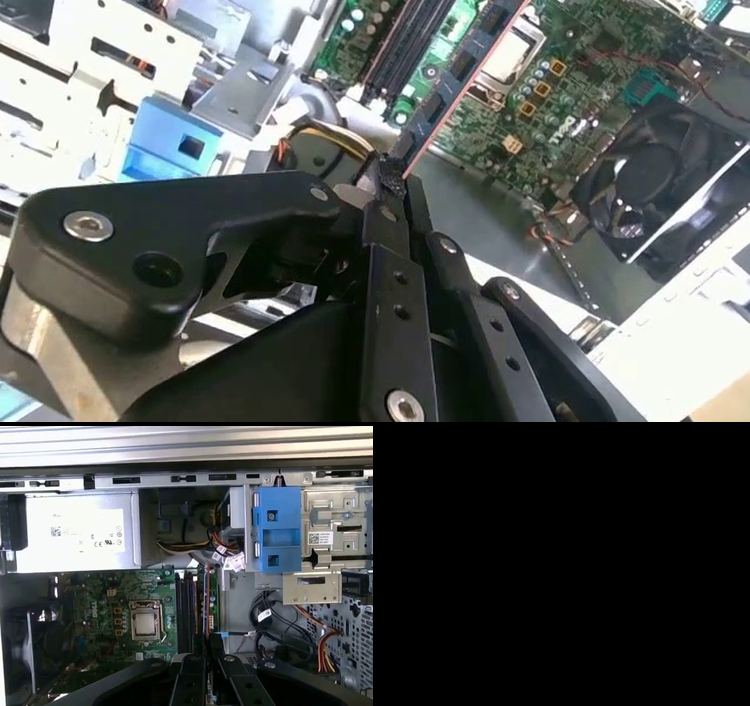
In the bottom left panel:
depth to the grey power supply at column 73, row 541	0.241m
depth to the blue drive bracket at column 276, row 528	0.226m
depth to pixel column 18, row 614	0.253m
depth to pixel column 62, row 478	0.228m
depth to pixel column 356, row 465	0.222m
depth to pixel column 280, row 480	0.226m
